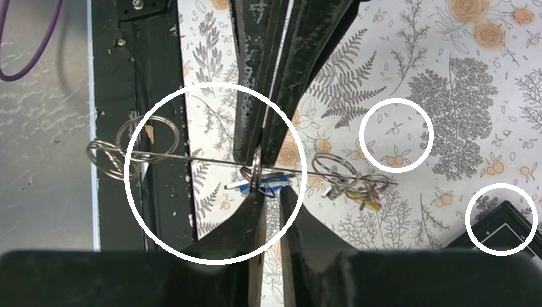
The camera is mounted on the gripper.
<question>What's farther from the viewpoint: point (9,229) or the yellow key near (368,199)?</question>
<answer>Point (9,229) is further away.</answer>
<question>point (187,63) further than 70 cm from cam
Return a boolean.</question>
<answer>false</answer>
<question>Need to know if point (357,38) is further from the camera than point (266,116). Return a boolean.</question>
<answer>true</answer>
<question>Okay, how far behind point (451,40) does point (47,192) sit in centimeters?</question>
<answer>Around 6.9 cm, I think.</answer>
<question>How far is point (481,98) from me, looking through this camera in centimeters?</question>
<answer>Approximately 34.9 cm.</answer>
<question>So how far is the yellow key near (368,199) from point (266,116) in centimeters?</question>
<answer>Around 27.1 cm, point to point.</answer>
